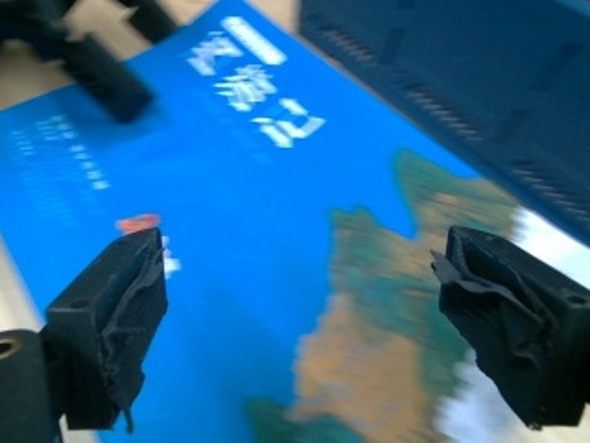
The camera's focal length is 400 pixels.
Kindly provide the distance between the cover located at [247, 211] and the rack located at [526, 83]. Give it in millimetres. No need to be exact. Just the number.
147
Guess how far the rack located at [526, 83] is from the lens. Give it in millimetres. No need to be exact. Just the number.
198
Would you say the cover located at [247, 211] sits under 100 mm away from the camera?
no
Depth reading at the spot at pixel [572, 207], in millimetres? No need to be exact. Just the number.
213
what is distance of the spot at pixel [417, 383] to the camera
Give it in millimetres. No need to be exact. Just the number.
141
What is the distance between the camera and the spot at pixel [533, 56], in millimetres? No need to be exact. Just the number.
189
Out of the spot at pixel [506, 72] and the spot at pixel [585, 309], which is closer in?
spot at pixel [585, 309]
